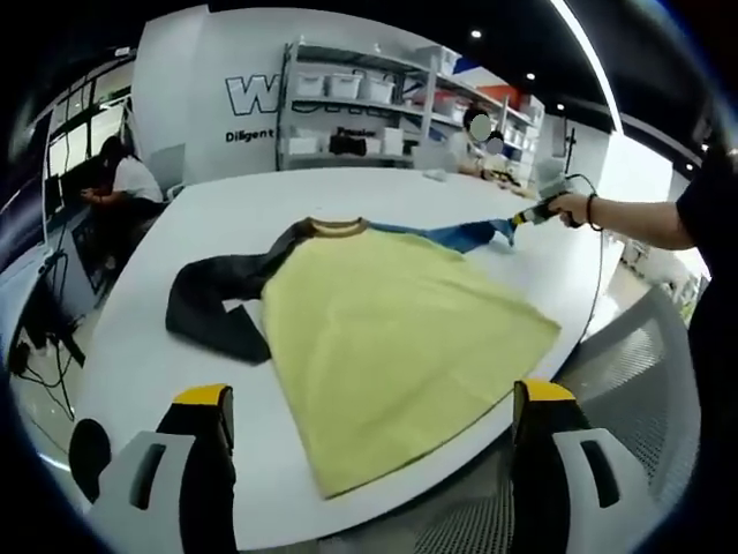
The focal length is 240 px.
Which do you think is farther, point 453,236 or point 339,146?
point 339,146

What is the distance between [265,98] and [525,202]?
2.567 m

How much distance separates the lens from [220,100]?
1.623m

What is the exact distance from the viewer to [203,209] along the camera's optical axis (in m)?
0.563

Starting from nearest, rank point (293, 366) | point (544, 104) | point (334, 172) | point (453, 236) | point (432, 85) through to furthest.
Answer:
1. point (293, 366)
2. point (453, 236)
3. point (334, 172)
4. point (432, 85)
5. point (544, 104)

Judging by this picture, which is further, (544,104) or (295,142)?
(544,104)

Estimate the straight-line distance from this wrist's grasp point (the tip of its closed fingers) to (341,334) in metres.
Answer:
0.142

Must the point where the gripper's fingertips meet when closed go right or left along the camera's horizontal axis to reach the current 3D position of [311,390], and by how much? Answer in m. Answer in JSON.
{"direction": "left", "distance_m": 0.054}

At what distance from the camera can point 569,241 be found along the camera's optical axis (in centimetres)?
69.5

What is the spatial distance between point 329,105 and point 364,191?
228.1 cm

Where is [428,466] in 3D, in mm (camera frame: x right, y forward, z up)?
(44, 150, -153)

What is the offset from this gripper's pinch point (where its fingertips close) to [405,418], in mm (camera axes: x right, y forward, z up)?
(29, 62, -72)

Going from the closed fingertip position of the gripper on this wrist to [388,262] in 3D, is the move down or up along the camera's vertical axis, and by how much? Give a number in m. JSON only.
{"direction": "up", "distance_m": 0.074}

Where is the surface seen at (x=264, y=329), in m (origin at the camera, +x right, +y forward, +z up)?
(-0.126, 0.257, -0.060)

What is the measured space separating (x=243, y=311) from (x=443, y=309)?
0.255 meters

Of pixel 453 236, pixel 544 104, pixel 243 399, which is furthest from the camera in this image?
pixel 544 104

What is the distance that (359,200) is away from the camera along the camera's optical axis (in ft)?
2.262

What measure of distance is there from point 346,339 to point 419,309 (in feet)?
0.349

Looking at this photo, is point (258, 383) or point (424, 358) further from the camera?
point (424, 358)

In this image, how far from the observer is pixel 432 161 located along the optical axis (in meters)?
1.490

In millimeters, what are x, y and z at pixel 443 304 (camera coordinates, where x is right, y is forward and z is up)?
(94, 325, -37)

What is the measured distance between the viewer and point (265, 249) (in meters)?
0.403

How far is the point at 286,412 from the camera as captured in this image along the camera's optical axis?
18.1 centimetres

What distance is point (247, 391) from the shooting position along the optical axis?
18.9cm

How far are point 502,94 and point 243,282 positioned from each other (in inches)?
204.27

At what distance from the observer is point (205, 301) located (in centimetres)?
25.4
